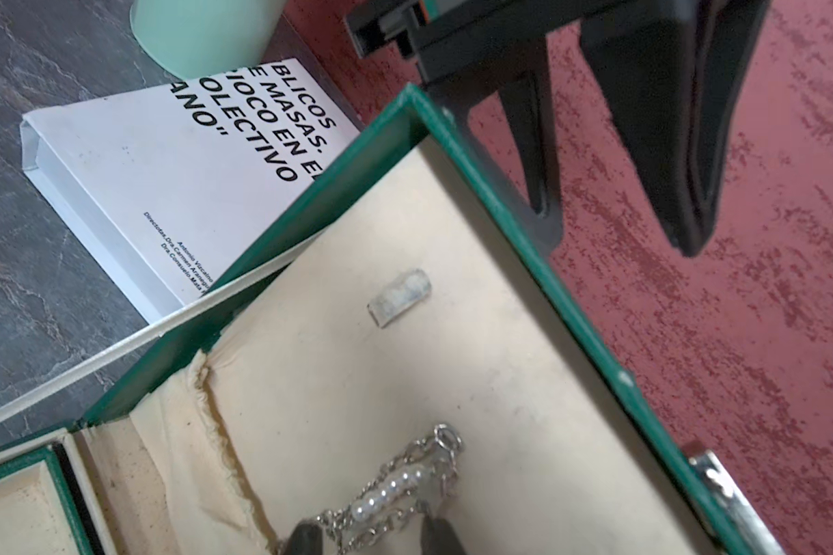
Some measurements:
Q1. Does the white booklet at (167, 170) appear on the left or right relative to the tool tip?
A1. left

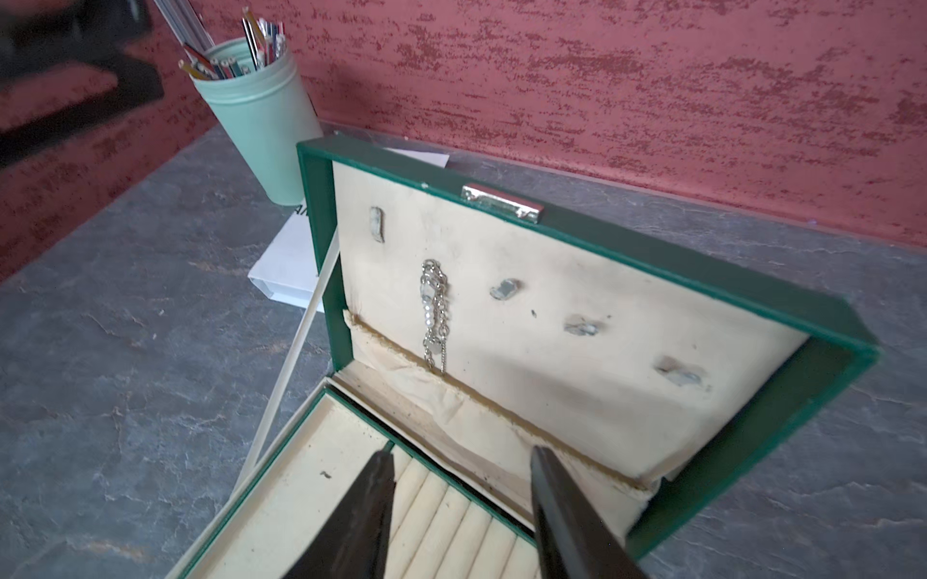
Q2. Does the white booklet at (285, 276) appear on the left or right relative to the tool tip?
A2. left

